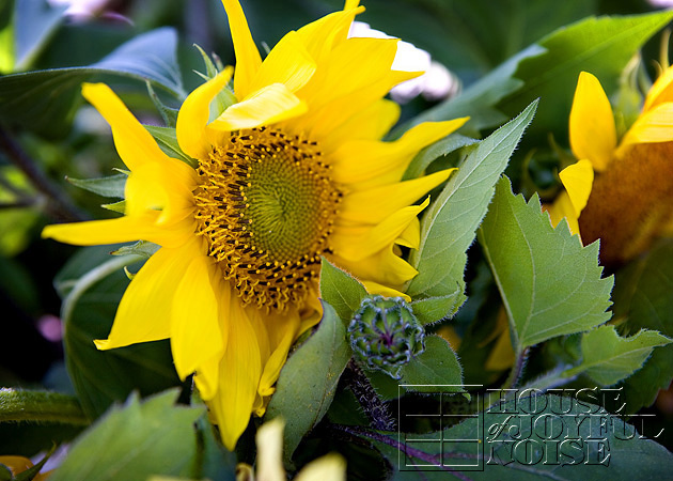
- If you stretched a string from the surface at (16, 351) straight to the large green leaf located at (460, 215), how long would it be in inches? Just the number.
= 11.1
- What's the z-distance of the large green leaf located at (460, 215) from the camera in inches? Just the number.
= 11.8
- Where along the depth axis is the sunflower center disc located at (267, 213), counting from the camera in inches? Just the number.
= 13.2
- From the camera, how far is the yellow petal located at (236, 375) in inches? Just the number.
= 12.2
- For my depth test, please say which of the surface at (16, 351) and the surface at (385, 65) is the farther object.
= surface at (16, 351)
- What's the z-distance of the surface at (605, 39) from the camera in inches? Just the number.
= 14.4
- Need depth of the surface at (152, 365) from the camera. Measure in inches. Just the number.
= 14.0
